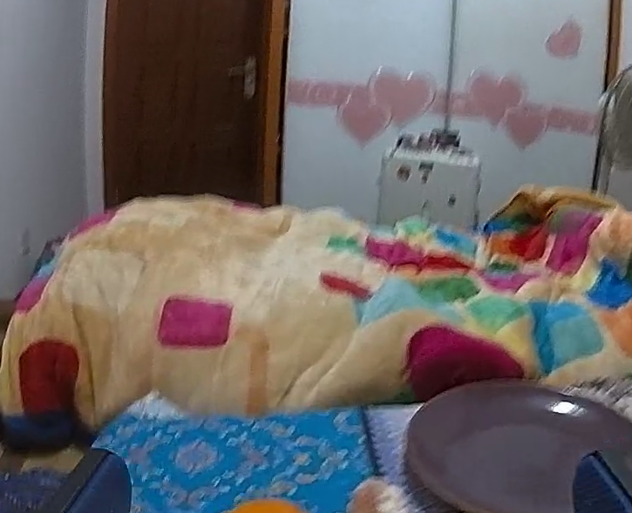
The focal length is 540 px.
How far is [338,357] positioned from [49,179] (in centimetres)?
209.1

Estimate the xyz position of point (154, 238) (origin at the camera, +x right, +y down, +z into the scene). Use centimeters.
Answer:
(-25.0, -3.1, 80.5)

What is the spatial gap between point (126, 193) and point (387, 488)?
2.73 metres

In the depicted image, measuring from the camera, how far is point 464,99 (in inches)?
84.83

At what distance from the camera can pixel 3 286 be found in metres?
1.78

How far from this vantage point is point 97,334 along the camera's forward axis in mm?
674

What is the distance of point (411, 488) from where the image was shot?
335 mm

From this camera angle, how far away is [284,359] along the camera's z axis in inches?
24.48

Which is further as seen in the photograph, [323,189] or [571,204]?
[323,189]

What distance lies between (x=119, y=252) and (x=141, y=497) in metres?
0.52

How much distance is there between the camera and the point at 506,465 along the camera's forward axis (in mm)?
342

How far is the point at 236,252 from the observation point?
0.88m

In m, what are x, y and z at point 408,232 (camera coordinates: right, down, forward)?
(0.215, -0.058, 1.240)

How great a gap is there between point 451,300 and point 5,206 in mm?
1733

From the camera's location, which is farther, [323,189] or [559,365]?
[323,189]

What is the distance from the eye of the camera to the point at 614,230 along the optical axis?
89.9 centimetres

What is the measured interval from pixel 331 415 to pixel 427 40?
201.0cm

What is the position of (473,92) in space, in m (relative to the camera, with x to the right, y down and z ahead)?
(0.660, -0.709, 2.147)

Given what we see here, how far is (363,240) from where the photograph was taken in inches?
43.95

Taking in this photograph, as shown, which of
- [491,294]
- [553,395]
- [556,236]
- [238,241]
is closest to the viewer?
[553,395]

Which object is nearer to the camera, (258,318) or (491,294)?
(258,318)

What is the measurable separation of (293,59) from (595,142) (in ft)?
4.62

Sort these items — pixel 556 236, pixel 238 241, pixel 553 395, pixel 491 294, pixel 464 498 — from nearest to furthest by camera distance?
pixel 464 498 → pixel 553 395 → pixel 491 294 → pixel 238 241 → pixel 556 236
